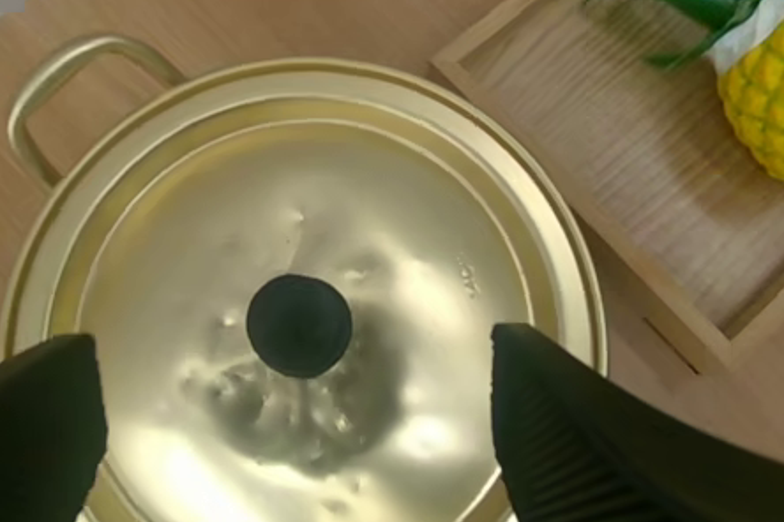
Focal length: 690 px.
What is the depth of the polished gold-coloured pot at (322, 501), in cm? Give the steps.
Actual size ≈ 16.7 cm
Edges: (2, 327), (605, 355)
Size in pixels = √((605 - 2)² + (355 - 327)²) = 604 px
Distance = focal length · actual size / size in pixels = 690 · 16.7 / 604 = 19.1 cm
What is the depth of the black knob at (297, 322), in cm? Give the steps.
Actual size ≈ 2.7 cm
Edges: (262, 287), (336, 361)
Size in pixels = √((336 - 262)² + (361 - 287)²) = 105 px
Distance = focal length · actual size / size in pixels = 690 · 2.7 / 105 = 17.7 cm
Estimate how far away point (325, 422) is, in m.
0.184
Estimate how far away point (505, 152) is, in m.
0.208
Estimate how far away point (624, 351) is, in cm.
26.6
